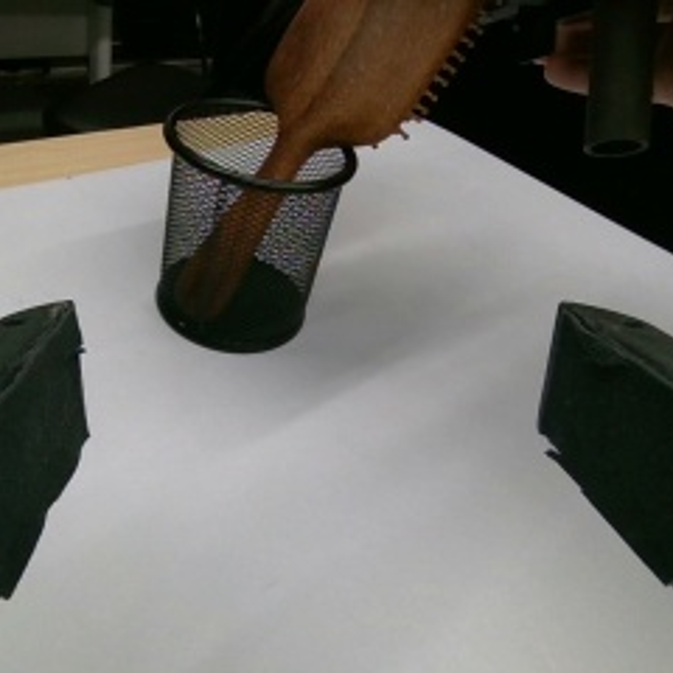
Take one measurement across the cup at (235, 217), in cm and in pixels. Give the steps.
Actual size ≈ 12.5 cm
Opposite edges: (193, 341), (271, 113)
Apparent size = sqrt((271 - 193)^2 + (341 - 113)^2) = 241 px
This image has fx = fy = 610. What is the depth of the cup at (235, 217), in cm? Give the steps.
Depth = focal length * actual size / apparent size = 610 * 12.5 / 241 = 31.6 cm
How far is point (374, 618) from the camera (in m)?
0.22
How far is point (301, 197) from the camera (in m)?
0.26
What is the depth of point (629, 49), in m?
0.24
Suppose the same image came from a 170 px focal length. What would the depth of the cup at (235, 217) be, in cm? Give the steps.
Depth = focal length * actual size / apparent size = 170 * 12.5 / 241 = 8.8 cm
